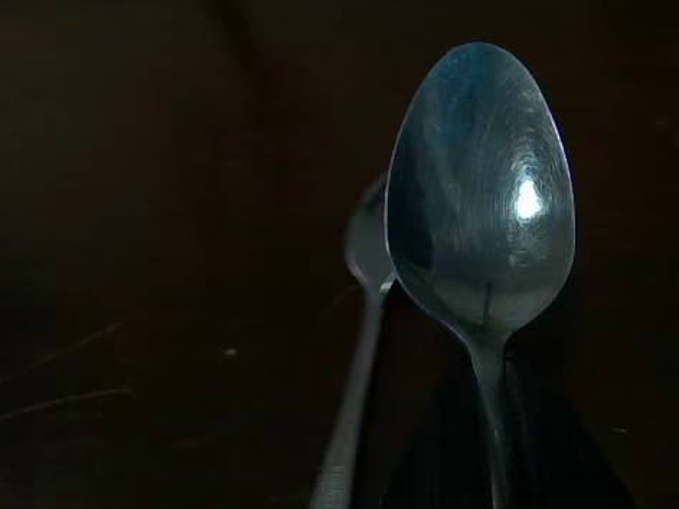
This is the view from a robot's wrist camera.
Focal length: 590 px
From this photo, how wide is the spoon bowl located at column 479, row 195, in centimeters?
4.0

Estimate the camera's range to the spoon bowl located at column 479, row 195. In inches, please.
4.7

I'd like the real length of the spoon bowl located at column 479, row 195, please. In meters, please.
0.063

